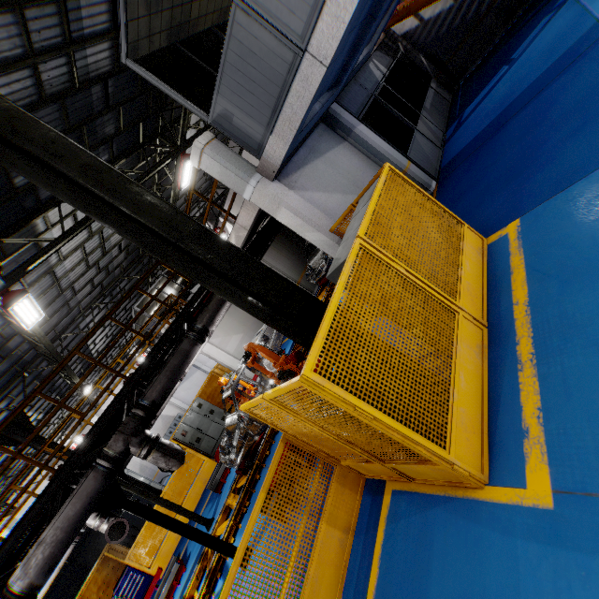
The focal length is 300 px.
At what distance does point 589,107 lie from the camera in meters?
4.86

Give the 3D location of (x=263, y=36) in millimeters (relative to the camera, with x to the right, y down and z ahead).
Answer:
(-537, -3914, 4465)

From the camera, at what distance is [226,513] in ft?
28.1

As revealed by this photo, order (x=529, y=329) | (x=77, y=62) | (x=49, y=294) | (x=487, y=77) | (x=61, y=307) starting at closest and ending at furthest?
(x=529, y=329) → (x=77, y=62) → (x=487, y=77) → (x=49, y=294) → (x=61, y=307)

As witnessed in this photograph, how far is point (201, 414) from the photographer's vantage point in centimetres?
1516

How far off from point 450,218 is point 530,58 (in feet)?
22.8

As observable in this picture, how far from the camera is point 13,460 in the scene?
552 centimetres

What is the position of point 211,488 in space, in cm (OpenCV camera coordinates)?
(-309, 659, 1046)

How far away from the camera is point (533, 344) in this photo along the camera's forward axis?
11.2 feet

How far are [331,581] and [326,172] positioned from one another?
7.74m

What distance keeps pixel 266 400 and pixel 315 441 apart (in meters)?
1.22

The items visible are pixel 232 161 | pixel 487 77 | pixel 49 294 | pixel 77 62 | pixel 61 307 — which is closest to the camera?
pixel 232 161

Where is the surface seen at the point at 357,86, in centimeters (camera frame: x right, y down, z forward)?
(185, -673, 947)

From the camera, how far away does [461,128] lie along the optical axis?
9.73 metres

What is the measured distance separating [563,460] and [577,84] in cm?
671

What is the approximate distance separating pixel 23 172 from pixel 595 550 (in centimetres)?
572

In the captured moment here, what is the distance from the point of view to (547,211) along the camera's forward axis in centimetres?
437

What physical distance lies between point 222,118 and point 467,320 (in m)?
5.50

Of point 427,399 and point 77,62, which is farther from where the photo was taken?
point 77,62

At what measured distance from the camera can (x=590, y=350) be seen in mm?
2881

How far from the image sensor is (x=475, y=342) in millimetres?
3943

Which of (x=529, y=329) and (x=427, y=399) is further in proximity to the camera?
(x=529, y=329)
